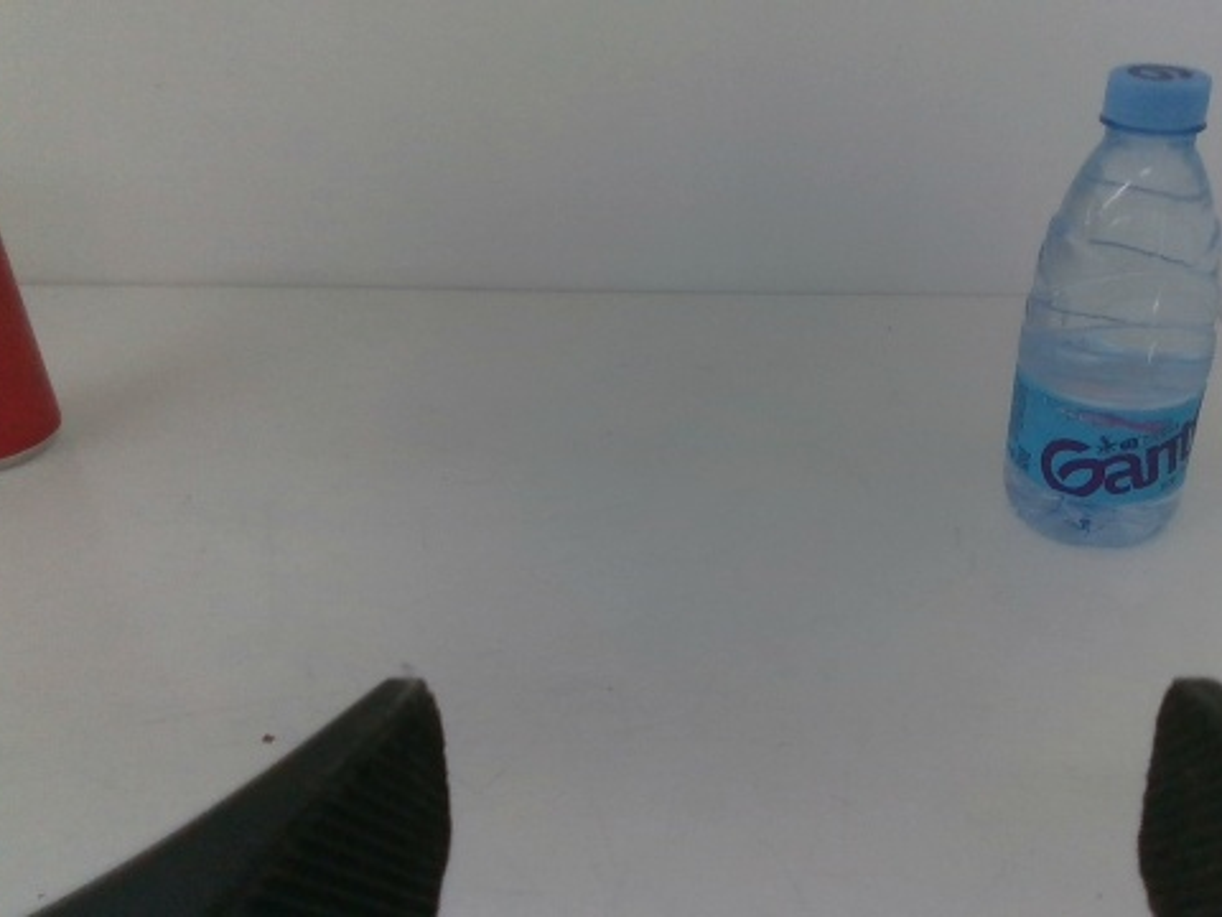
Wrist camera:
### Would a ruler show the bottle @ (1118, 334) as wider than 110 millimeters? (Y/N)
N.

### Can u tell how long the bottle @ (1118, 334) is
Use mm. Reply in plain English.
Looks like 166 millimeters.

